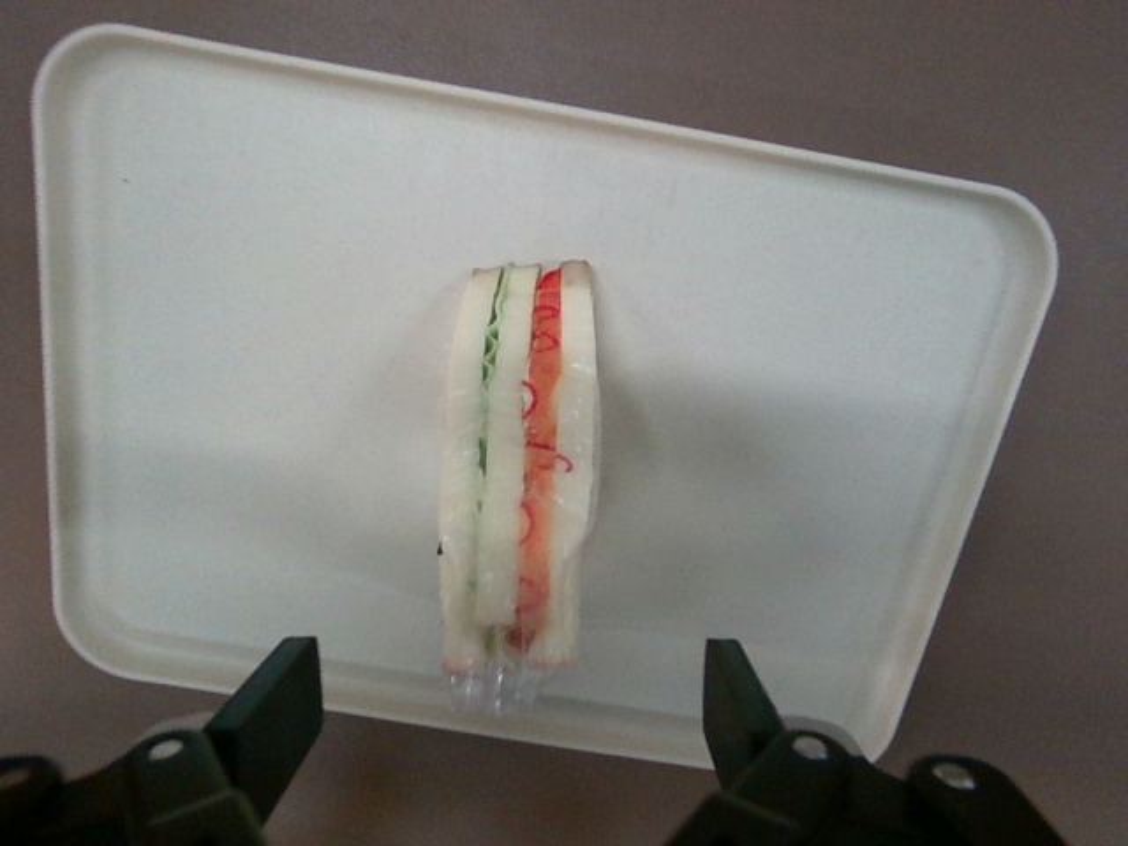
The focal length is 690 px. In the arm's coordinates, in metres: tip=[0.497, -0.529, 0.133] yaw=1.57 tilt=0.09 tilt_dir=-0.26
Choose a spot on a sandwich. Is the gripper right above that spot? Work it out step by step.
Sandwich: at (522, 467)
Where the gripper would land: (529, 577)
Gap right in the image ≈ -0.003 m
Gap up in the image ≈ 0.029 m
Image right, in the arm's axes = (cos(yaw), sin(yaw)) = (cos(1.57), sin(1.57)) = (0.001, 1.000)
Image up, in the arm's axes = (-sin(yaw), cos(yaw)) = (-1.000, 0.001)
Move = gap right * image right + gap up * image up = -0.003 * (0.001, 1.000) + 0.029 * (-1.000, 0.001) = (-0.029, -0.003) m
Goal = tip + move = (0.497, -0.529) + (-0.029, -0.003) = (0.468, -0.532) m
Length of the move = sqrt((-0.029)^2 + (-0.003)^2) = 0.029 m
Lined up (within 0.02 m)? 0.029 >= 0.02, so no
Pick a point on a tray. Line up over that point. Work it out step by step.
Tray: at (247, 230)
Where the gripper would land: (529, 577)
Gap right in the image ≈ -0.114 m
Gap up in the image ≈ 0.103 m
Image right, in the arm's axes = (cos(yaw), sin(yaw)) = (cos(1.57), sin(1.57)) = (0.001, 1.000)
Image up, in the arm's axes = (-sin(yaw), cos(yaw)) = (-1.000, 0.001)
Move = gap right * image right + gap up * image up = -0.114 * (0.001, 1.000) + 0.103 * (-1.000, 0.001) = (-0.103, -0.114) m
Goal = tip + move = (0.497, -0.529) + (-0.103, -0.114) = (0.394, -0.643) m
Length of the move = sqrt((-0.103)^2 + (-0.114)^2) = 0.154 m
Lined up before the move (within 0.02 m)? 0.154 >= 0.02, so no
